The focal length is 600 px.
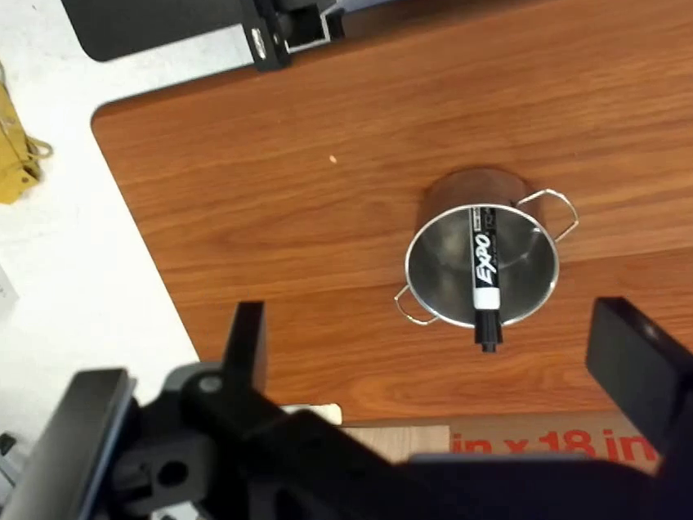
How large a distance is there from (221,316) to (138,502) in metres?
0.46

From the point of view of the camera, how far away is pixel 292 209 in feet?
1.58

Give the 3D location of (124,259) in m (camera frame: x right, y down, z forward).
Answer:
(-0.744, -0.002, 1.985)

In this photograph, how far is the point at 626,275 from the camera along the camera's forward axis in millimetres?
456

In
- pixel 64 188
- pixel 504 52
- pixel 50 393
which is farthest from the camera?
pixel 50 393

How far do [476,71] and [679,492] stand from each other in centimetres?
35.8

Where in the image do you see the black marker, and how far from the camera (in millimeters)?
(485, 272), 391 millimeters

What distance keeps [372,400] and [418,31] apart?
1.112 feet

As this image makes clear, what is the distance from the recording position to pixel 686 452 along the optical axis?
0.09 metres

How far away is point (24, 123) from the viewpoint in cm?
178.4

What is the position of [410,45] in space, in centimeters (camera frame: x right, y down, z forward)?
(4.2, -14.3, 39.9)

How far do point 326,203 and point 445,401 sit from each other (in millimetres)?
223

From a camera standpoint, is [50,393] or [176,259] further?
[50,393]

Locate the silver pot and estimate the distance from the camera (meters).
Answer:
[469, 190], 0.397 meters

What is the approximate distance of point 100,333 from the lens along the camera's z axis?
2.19m

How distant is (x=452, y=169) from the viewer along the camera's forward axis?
43.9cm

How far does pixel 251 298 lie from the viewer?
1.771ft

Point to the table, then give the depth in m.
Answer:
(292,244), 0.500 m

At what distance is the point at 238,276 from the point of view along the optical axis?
1.740 ft

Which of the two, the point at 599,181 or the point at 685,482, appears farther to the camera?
the point at 599,181
